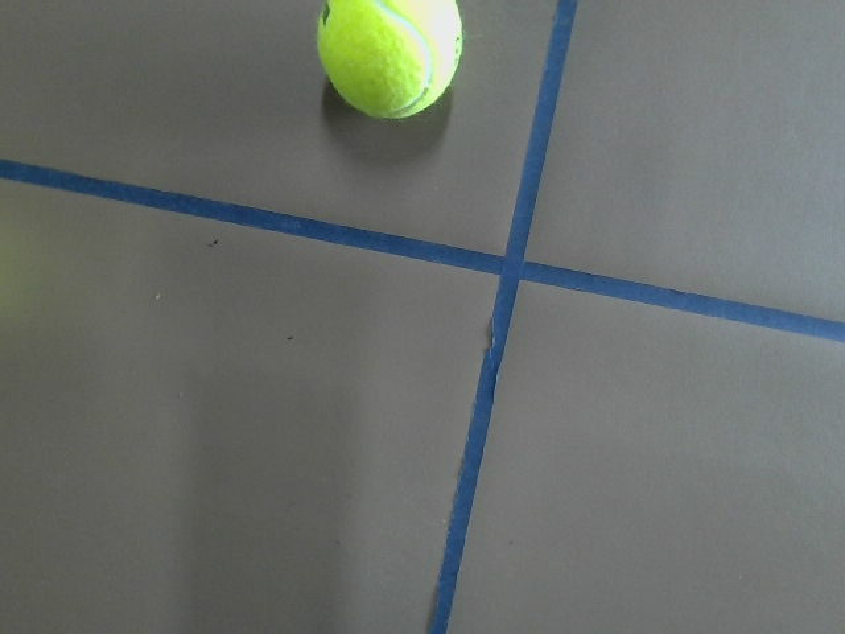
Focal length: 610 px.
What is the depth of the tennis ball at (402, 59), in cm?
27.6
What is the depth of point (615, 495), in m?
0.336
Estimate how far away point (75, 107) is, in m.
0.326
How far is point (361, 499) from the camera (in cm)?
33.8
